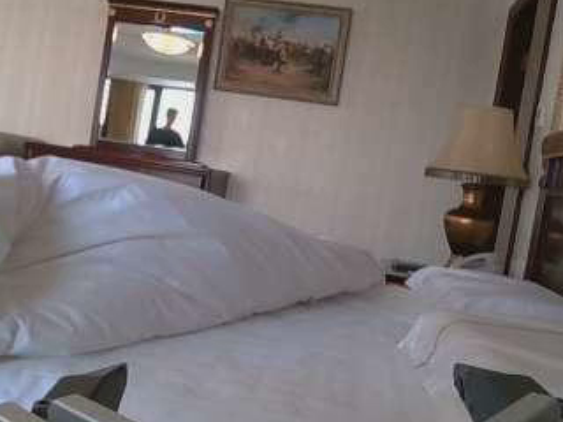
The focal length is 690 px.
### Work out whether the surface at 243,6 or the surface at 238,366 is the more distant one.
surface at 243,6

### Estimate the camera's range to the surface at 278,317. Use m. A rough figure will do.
1.6

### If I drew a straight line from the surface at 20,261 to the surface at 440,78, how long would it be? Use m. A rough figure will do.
3.5

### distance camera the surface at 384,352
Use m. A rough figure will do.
1.4

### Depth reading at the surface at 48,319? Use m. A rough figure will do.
1.0

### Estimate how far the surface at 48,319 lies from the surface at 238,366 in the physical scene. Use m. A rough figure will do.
0.3

